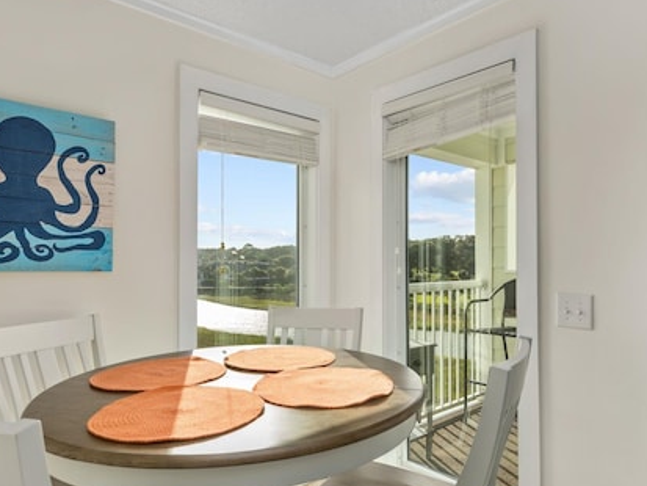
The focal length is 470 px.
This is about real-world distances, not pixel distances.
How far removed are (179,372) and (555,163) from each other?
1.65 meters

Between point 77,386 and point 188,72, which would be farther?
point 188,72

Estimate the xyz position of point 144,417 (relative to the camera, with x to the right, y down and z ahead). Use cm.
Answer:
(-43, 42, 112)

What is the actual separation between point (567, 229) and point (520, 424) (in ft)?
2.74

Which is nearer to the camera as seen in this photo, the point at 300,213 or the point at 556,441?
the point at 556,441

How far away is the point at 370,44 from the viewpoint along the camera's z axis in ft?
8.84

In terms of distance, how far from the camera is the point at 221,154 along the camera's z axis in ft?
8.73

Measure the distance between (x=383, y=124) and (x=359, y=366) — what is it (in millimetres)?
1568

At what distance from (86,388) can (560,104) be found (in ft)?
6.60

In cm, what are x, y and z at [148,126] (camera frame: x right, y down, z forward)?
(-84, -55, 230)

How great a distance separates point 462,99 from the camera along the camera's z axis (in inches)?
92.1

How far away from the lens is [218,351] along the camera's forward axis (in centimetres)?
192

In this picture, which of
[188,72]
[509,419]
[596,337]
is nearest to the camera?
[509,419]

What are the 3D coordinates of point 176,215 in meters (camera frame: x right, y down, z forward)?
(-0.73, -0.13, 2.37)

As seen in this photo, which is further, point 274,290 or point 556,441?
point 274,290

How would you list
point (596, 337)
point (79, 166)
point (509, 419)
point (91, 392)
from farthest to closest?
1. point (79, 166)
2. point (596, 337)
3. point (91, 392)
4. point (509, 419)

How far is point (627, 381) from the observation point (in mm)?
1664

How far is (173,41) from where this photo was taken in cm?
240

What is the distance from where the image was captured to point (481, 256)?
91.4 inches

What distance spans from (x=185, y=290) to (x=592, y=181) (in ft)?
6.13

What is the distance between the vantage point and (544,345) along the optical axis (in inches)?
74.6

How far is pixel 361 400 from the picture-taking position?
124 centimetres

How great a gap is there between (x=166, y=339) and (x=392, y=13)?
1941 millimetres
